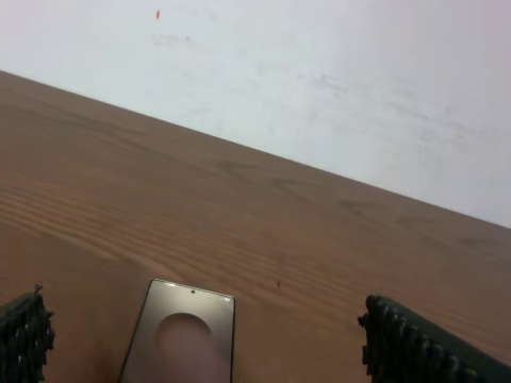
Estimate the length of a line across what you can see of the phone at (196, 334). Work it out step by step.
Real size: about 7.9 cm
Edges: (134, 331), (233, 336)
Size in the image = sqrt((233 - 134)^2 + (336 - 331)^2) = 99 px
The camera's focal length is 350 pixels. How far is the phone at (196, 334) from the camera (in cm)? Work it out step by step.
Distance = focal length * real size / size in the image = 350 * 7.9 / 99 = 27.9 cm
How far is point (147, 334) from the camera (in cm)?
26.7
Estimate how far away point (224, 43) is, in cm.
54.0
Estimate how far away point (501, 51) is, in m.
0.494
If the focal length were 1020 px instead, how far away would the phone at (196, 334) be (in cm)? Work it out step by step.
Distance = focal length * real size / size in the image = 1020 * 7.9 / 99 = 81.4 cm
